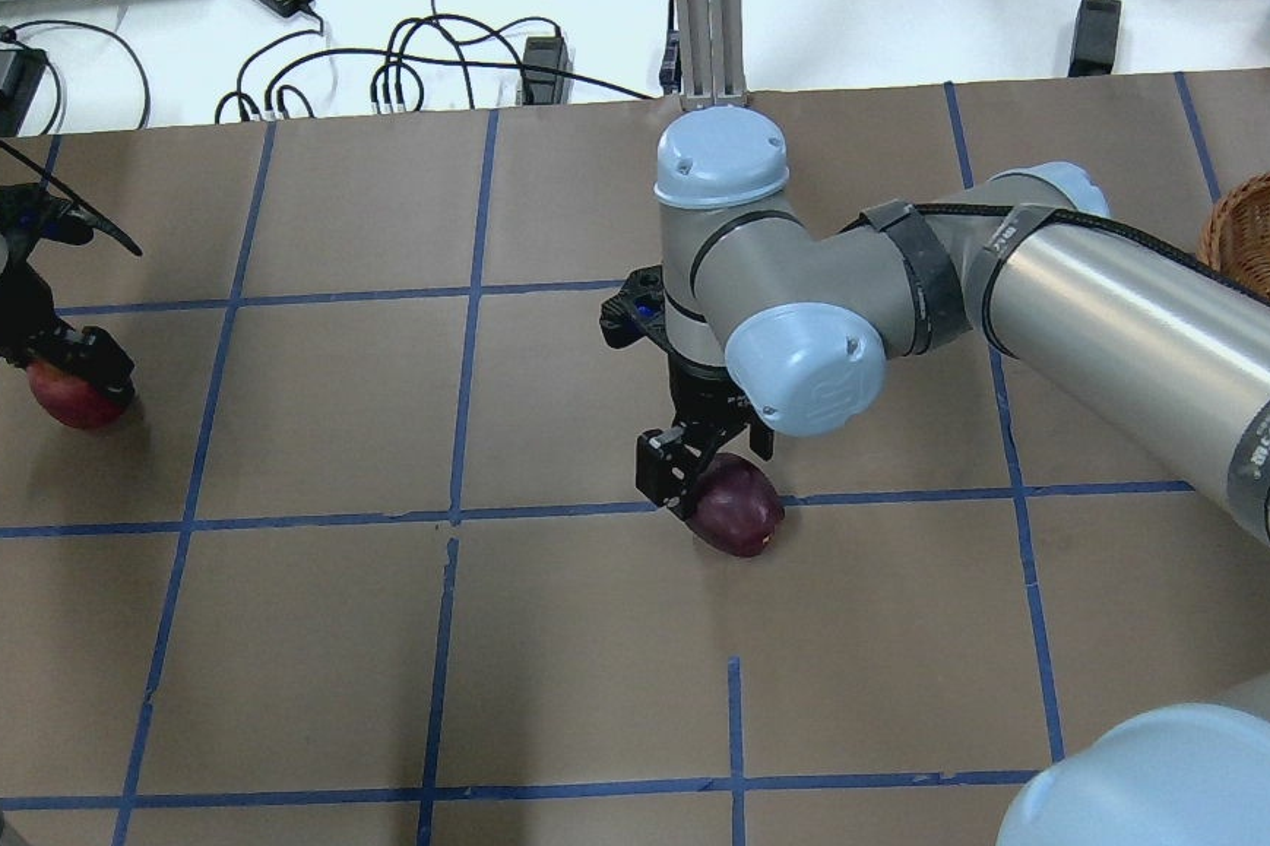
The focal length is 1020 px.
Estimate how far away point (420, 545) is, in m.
0.885
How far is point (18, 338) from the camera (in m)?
0.810
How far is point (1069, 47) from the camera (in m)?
1.180
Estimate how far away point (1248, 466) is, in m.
0.372
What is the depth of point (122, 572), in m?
0.892
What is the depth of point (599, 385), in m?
0.941
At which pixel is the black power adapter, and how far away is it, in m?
(1096, 29), 1.170 m
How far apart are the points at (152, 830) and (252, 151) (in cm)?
70.3
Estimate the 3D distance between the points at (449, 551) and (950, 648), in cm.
42.8
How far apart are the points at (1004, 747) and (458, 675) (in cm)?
43.9
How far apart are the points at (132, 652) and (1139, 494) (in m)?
0.862
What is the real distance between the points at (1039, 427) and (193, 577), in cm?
74.9
